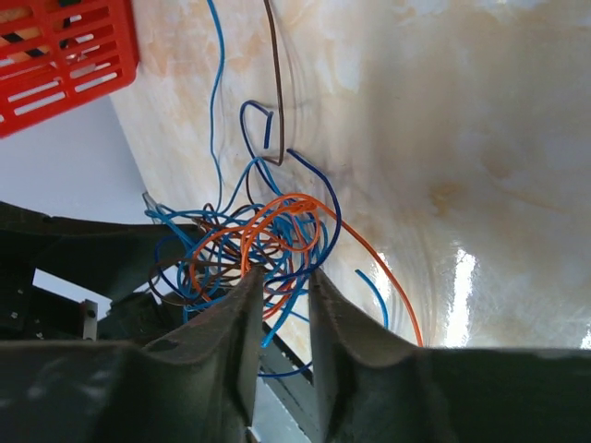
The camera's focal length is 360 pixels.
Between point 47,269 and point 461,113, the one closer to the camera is point 461,113.
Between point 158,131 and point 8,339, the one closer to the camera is point 8,339.
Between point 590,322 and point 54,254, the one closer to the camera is point 590,322.
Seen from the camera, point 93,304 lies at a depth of 22.7 centimetres.
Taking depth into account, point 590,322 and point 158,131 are 39.7 centimetres apart.
